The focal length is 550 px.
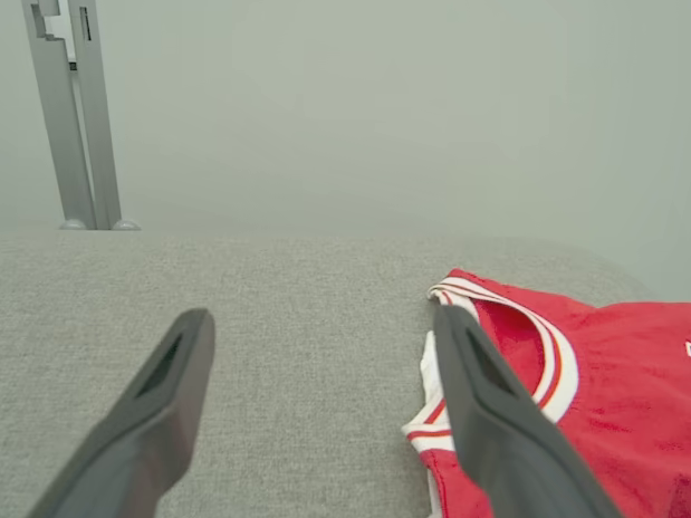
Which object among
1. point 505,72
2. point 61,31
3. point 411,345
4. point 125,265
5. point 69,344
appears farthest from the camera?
point 505,72

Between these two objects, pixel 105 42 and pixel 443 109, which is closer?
pixel 105 42

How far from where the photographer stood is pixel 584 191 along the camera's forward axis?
0.806 metres

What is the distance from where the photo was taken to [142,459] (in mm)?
73

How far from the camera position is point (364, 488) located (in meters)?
0.233

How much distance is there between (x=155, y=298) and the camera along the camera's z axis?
0.337m

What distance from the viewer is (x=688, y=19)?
0.710 meters

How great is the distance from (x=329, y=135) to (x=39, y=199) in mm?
395

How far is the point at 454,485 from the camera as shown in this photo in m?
0.211

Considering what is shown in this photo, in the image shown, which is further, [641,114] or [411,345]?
[641,114]

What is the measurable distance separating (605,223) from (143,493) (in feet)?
2.852

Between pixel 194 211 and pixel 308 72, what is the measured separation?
0.238 m

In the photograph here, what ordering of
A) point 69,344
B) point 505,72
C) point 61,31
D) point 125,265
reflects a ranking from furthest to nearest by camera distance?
point 505,72 > point 61,31 > point 125,265 > point 69,344

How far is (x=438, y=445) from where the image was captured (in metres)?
0.229

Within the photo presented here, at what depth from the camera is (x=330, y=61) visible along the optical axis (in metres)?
0.677

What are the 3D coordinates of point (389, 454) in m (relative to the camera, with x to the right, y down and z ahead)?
(0.020, 0.089, 0.250)

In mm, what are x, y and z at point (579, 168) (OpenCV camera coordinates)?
(321, -125, 788)

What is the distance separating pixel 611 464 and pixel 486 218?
0.598 m

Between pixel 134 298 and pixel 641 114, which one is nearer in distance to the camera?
pixel 134 298

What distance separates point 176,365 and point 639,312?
31.7cm

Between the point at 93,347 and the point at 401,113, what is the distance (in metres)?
0.532

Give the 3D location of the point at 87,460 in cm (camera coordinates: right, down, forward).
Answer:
(-3.4, 2.7, 7.0)

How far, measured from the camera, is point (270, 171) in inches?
28.78
